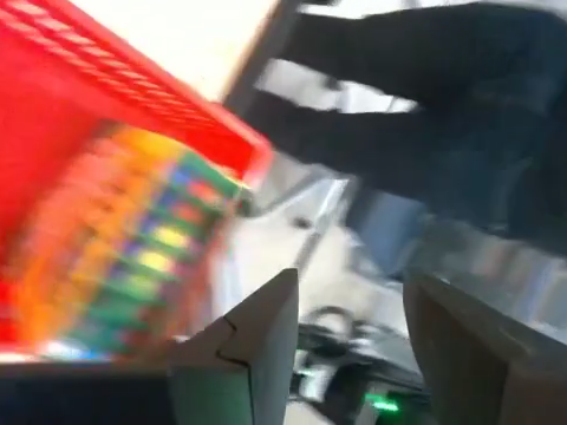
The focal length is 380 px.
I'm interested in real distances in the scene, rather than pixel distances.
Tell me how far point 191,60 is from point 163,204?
0.080m

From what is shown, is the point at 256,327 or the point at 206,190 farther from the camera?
the point at 206,190

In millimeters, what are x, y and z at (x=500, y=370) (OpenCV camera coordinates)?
(34, 25, 57)

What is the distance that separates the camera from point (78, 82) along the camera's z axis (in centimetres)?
17.3

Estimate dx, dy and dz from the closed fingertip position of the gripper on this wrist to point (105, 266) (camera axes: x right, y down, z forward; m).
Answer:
(-0.097, 0.003, 0.066)

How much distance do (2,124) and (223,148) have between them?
0.089 metres

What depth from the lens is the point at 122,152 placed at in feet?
0.612

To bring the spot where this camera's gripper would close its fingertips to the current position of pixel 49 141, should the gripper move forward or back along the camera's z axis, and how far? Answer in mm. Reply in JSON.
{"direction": "forward", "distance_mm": 66}

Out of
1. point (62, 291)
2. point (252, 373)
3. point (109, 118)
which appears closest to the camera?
point (252, 373)

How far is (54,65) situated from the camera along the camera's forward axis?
16.5 cm

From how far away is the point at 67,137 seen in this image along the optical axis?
0.179 m

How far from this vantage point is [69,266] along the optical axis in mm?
170

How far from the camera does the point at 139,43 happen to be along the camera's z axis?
0.185 meters

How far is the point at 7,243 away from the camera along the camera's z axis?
0.580 feet

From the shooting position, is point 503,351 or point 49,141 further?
point 49,141

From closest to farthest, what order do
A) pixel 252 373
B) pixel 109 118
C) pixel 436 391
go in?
pixel 252 373
pixel 436 391
pixel 109 118

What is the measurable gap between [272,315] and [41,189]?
0.493 feet

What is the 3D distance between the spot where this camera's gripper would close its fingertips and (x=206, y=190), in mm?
105

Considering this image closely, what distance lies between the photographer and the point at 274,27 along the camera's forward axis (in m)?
0.234

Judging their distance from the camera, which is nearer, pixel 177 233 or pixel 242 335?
pixel 242 335

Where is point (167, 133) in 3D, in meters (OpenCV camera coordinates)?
(-0.060, -0.041, 0.208)

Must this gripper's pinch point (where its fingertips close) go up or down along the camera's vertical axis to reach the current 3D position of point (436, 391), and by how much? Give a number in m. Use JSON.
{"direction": "down", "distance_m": 0.019}

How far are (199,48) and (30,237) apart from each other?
12.2 cm

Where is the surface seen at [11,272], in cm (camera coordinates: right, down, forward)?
(-11.9, 2.6, 17.9)

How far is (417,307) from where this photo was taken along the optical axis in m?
0.091

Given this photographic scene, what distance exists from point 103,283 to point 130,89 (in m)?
0.087

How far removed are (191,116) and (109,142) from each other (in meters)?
0.041
